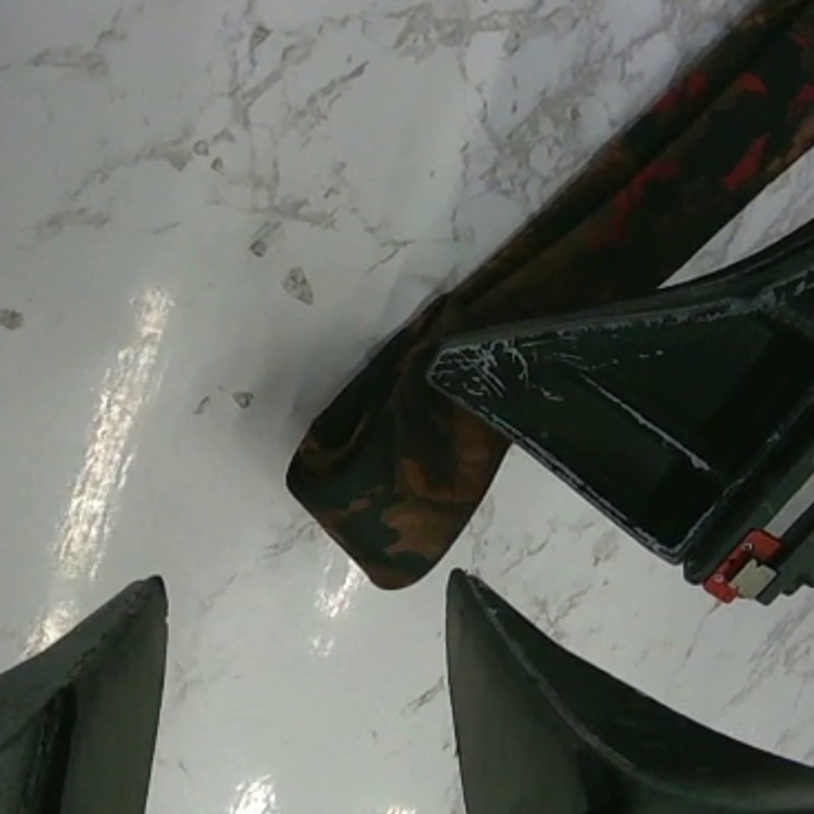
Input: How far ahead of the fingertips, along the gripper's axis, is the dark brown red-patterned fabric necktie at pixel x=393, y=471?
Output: roughly 7.1 centimetres
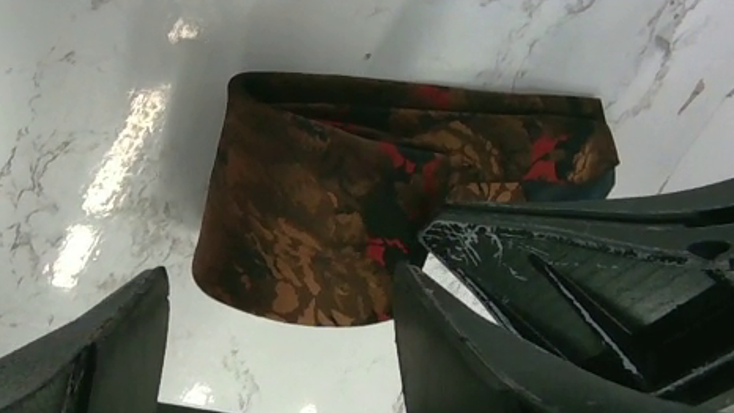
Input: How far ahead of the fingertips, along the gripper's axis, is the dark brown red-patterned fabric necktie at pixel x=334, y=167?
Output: roughly 4.5 centimetres
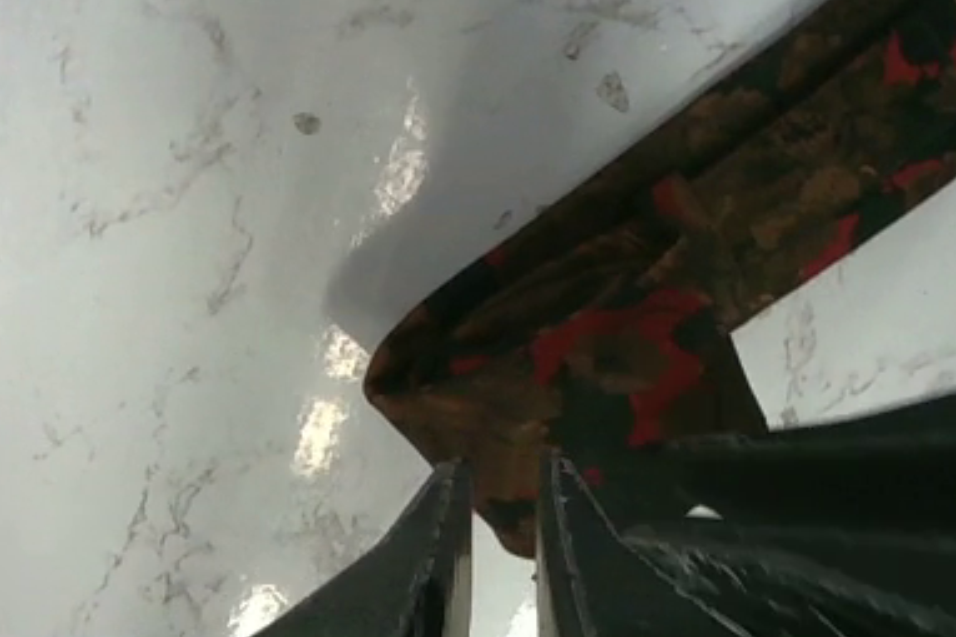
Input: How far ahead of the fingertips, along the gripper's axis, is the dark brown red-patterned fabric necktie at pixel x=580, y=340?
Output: roughly 5.3 centimetres
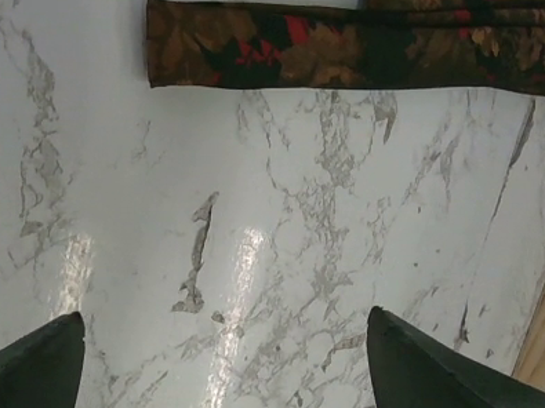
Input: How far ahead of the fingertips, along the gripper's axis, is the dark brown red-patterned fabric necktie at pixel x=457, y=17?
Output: roughly 20.8 centimetres
